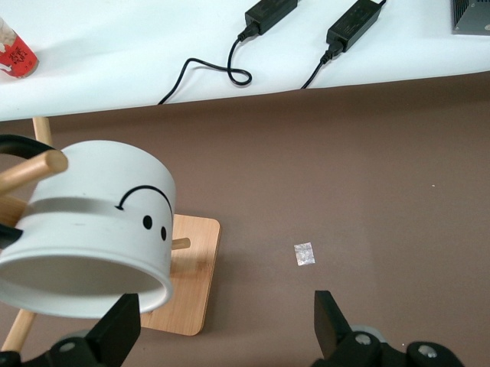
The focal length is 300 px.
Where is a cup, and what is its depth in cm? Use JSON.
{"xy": [93, 230], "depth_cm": 14.8}
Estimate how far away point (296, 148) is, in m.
0.483
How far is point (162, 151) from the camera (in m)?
0.510
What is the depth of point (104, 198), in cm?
16.0
